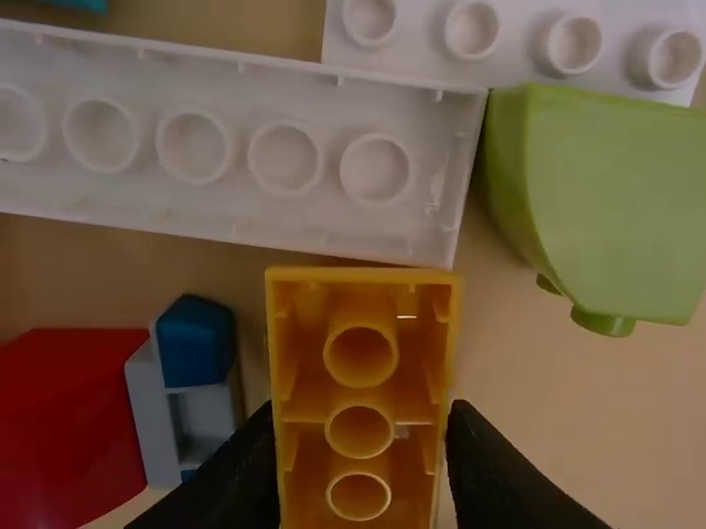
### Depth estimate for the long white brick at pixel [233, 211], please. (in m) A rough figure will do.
0.08

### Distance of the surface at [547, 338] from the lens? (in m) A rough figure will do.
0.10

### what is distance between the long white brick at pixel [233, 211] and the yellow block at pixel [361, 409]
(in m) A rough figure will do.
0.05

